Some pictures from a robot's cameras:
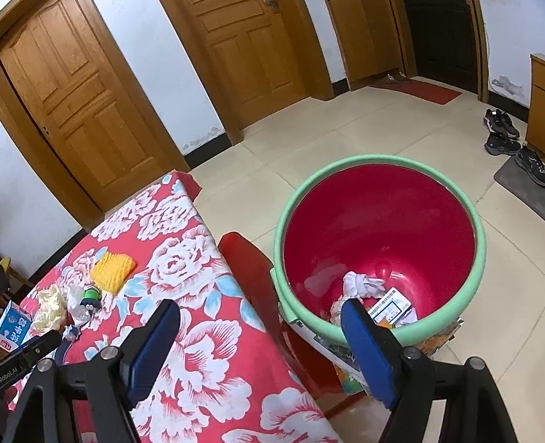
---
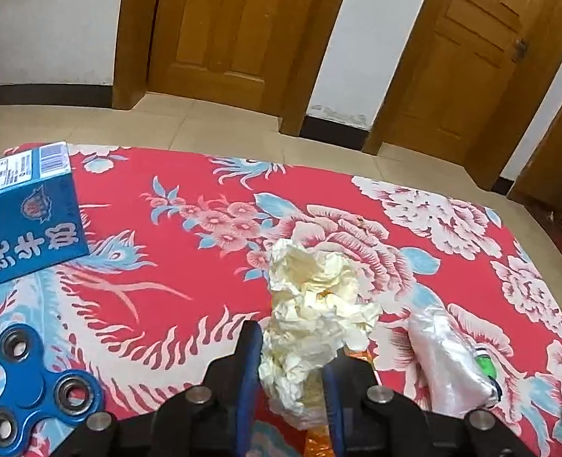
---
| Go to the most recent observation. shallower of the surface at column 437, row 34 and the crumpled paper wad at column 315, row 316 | The crumpled paper wad at column 315, row 316. |
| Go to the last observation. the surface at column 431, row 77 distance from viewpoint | 166 centimetres. |
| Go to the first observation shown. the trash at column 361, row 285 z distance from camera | 43 centimetres. |
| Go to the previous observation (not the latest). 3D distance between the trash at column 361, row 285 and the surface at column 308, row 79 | 204 centimetres. |
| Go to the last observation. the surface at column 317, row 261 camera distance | 13 centimetres. |
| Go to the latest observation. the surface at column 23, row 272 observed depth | 16 centimetres. |
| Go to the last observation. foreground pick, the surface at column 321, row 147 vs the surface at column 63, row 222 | The surface at column 63, row 222. |
